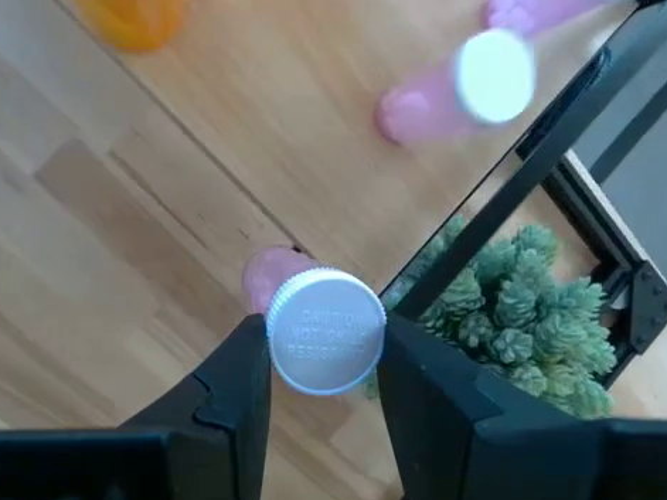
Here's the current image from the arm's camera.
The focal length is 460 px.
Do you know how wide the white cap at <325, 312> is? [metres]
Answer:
About 0.025 m.
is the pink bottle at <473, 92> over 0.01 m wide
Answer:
Yes.
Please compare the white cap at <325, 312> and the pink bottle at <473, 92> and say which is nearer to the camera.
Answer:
The white cap.
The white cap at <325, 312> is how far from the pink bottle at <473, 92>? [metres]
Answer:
About 0.085 m.
